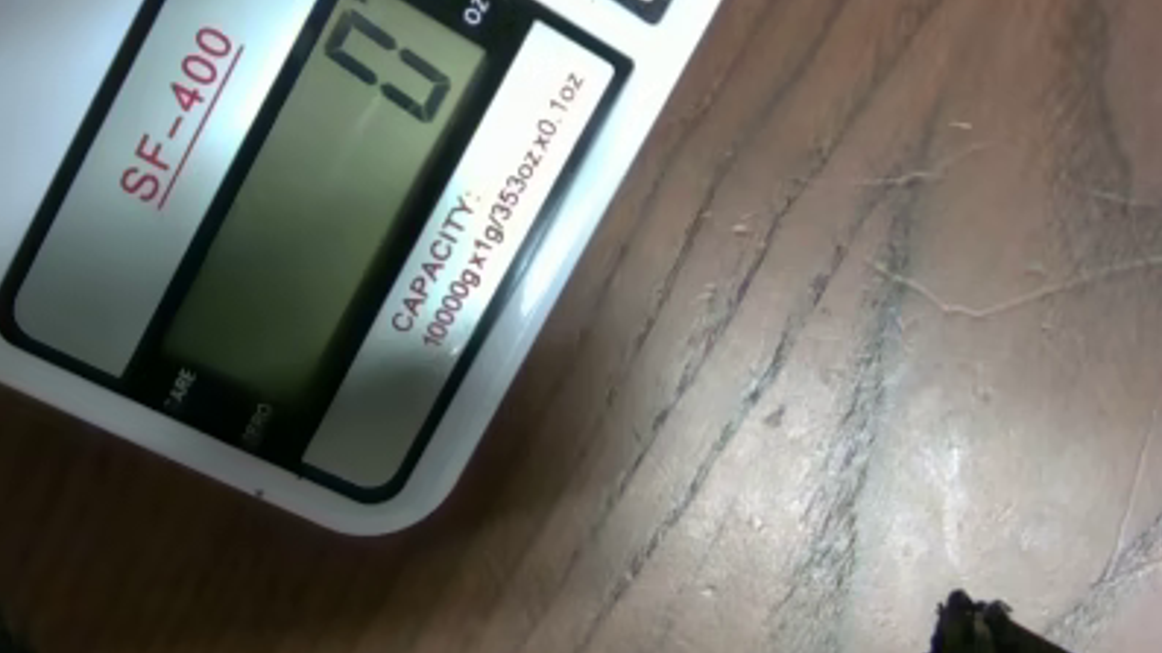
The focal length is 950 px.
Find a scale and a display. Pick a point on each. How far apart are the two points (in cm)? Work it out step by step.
Scale: at (197, 142), depth ≈ 11.6 cm
Display: at (384, 77), depth ≈ 11.9 cm
Offset in the image plane ≈ 2.4 cm
Depth offset = 11.9 - 11.6 = 0.3 cm
Distance = √(offset in the image plane² + depth offset²) = √(2.4² + 0.3²) = 2.4 cm
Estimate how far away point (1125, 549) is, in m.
0.16
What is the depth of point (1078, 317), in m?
0.15
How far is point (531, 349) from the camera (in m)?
0.14
